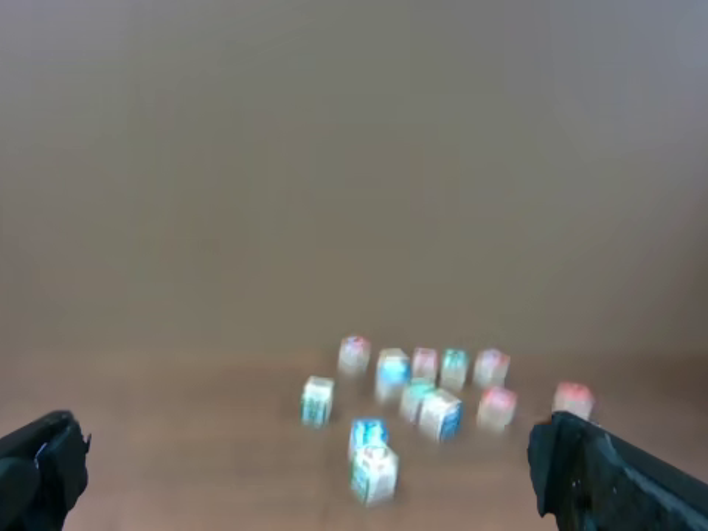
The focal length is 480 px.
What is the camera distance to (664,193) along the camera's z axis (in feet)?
2.328

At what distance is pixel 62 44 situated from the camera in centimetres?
49.4

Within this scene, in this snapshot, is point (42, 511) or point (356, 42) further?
point (356, 42)

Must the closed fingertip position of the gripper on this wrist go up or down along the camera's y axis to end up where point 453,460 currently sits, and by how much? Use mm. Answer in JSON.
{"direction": "down", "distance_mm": 161}

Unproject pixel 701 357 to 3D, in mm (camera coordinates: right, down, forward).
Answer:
(548, 146, 796)

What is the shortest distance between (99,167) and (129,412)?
28.4 cm

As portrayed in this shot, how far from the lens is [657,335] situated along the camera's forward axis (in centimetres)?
79.1

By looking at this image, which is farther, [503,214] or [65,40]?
[503,214]

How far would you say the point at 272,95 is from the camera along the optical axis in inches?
21.95

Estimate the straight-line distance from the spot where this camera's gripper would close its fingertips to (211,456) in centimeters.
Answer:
40.4

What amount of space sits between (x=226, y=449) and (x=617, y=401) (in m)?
0.493

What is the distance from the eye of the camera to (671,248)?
74.3 cm

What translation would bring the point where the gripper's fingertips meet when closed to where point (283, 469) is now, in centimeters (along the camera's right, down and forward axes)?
(-5.7, 15.7, 34.7)

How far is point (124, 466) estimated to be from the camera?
0.420m

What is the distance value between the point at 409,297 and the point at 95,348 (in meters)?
0.433

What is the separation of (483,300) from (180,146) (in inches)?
18.14

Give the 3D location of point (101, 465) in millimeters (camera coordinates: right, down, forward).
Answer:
(-231, 183, 417)

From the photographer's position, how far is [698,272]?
76.8 cm

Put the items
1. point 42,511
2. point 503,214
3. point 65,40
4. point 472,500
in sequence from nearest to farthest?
point 42,511, point 472,500, point 65,40, point 503,214

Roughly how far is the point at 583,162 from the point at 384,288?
0.317m

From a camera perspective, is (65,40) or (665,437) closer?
(65,40)

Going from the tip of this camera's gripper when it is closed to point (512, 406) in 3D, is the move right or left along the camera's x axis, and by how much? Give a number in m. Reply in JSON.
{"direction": "right", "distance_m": 0.185}

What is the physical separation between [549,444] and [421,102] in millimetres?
554

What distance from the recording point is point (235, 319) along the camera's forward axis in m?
0.638

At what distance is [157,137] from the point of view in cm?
54.5

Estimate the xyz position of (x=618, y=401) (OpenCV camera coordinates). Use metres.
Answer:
(0.337, 0.175, 0.635)

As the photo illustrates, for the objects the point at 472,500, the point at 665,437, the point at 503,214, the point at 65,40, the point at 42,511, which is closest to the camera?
the point at 42,511
